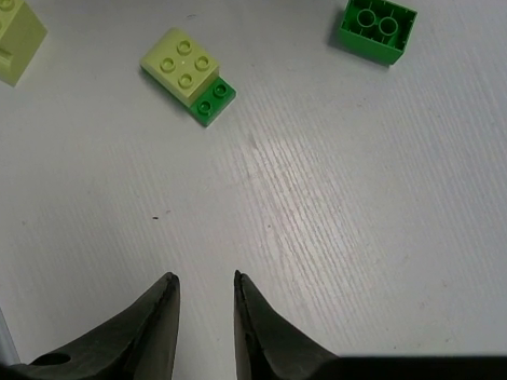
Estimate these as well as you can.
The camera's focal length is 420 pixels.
After a 180-degree roll of the camera about its lens axis, is the lime-and-green lego located at column 189, row 73 pictured to the right or left of the green lego located at column 374, row 25?
Answer: right
If a tool sweeps the lime-and-green lego located at column 189, row 73 leftward in the camera image, does the lime-and-green lego located at column 189, row 73 get closer to the lime lego located at column 4, row 30?
Answer: yes
Would a robot that believes the green lego located at column 374, row 25 is further left than the lime lego located at column 4, row 30 in this view be mistaken?
Answer: yes
